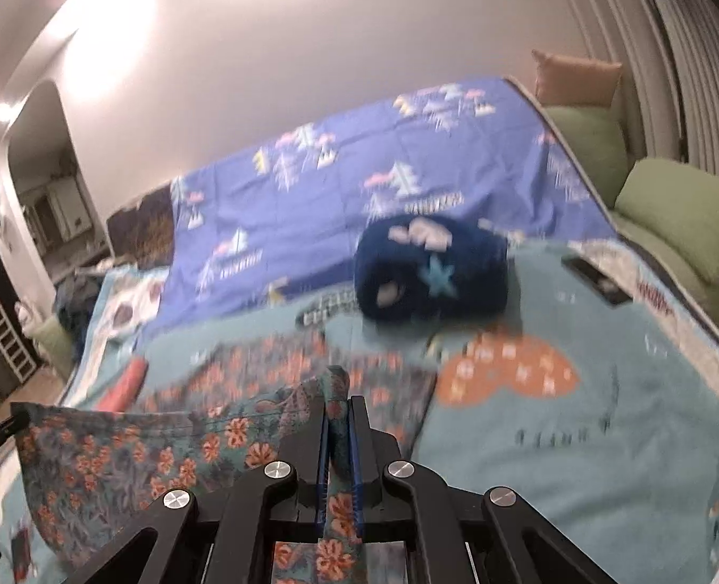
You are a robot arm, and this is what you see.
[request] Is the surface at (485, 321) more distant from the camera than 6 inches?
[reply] yes
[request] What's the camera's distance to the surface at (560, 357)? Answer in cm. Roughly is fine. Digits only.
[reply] 31
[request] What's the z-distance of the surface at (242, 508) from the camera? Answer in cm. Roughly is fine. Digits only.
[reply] 6
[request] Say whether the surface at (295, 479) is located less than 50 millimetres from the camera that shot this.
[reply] no
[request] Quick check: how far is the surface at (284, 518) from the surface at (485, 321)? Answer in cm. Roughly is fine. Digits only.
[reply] 37
